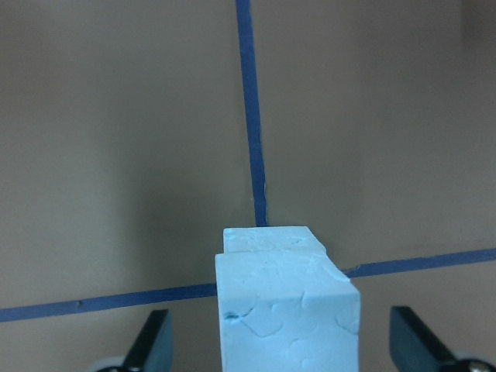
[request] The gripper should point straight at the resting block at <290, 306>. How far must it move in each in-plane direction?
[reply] right: 0.4 cm / up: 1.0 cm
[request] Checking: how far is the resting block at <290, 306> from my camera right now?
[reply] 14.8 cm
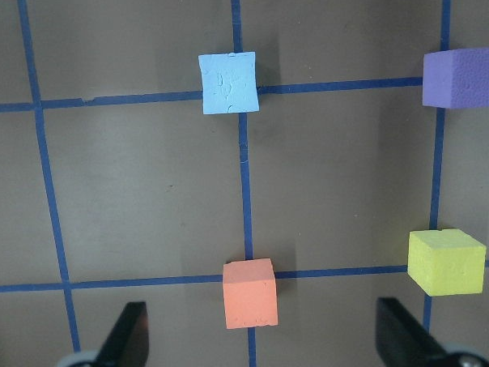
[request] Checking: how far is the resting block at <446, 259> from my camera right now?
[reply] 42.4 cm
